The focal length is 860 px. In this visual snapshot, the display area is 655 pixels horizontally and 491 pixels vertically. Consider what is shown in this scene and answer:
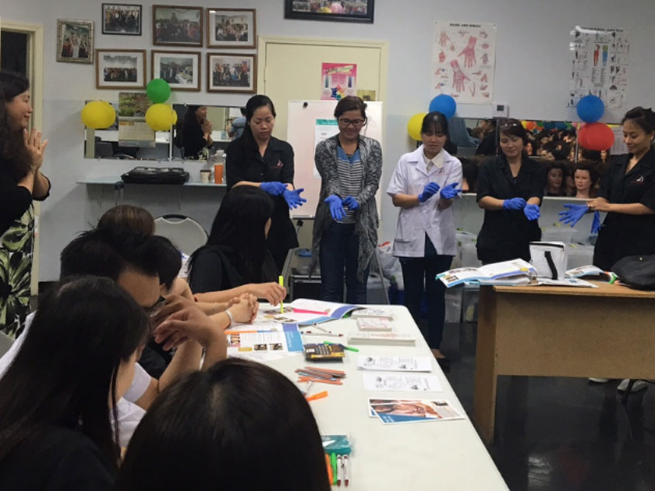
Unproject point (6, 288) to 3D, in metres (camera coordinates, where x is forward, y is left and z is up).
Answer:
(3.69, 1.36, -0.18)

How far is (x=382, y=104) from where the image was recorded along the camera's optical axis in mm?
6256

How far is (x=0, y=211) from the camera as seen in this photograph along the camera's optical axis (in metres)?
3.61

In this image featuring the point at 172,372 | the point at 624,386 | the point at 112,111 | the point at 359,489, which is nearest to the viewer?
the point at 359,489

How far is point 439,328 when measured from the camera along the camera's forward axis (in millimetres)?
5103

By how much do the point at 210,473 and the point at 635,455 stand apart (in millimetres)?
3249

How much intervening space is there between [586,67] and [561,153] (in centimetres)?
69

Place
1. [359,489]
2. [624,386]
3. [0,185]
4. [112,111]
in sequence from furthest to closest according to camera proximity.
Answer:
[112,111]
[624,386]
[0,185]
[359,489]

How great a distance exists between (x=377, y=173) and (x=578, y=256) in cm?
211

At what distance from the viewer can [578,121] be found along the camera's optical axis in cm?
660

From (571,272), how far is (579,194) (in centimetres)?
266

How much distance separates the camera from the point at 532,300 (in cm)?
379

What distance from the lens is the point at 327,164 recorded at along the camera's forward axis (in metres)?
5.01

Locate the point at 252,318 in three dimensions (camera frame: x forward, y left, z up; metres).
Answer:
(3.05, 0.27, -0.26)

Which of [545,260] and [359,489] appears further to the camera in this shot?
[545,260]

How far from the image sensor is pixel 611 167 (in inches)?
184

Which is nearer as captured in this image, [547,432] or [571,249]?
[547,432]

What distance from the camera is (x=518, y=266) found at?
3788 mm

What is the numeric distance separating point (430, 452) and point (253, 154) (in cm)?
325

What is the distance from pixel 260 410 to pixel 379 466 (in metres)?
1.01

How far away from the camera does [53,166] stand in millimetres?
6544

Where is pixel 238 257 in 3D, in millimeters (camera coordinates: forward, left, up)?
(3374, 346, -47)

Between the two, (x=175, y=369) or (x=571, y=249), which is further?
(x=571, y=249)
